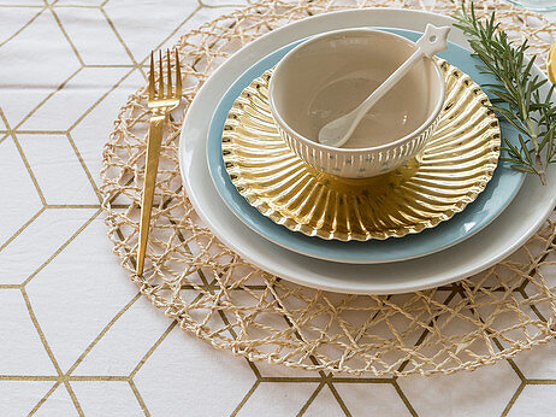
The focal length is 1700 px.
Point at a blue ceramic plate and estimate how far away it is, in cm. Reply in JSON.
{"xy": [368, 248], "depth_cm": 108.0}
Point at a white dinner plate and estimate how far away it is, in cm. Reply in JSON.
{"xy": [345, 271], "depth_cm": 108.0}
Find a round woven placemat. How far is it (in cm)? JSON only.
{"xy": [391, 319], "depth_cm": 107.5}
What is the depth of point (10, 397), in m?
1.045
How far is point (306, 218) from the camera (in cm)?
109.5
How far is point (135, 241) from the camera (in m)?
1.123
